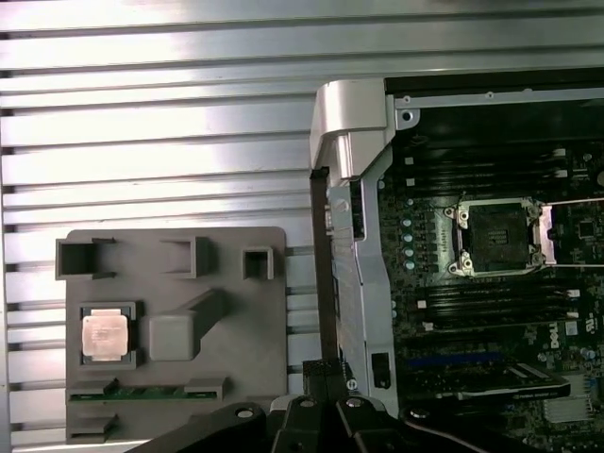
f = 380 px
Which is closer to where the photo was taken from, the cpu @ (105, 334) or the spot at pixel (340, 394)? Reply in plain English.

The cpu @ (105, 334) and the spot at pixel (340, 394) differ in depth, and the closer of them is the spot at pixel (340, 394).

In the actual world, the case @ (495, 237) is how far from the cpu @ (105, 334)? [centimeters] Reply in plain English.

The distance separating the case @ (495, 237) and the cpu @ (105, 334) is roughly 38.9 cm.

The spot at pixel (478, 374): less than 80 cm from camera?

yes

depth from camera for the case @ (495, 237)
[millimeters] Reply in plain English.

The range from the camera to the case @ (495, 237) is 365 mm.

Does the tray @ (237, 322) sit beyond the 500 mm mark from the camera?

no

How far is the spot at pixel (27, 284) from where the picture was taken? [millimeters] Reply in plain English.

The spot at pixel (27, 284) lies at roughly 377 mm from the camera.

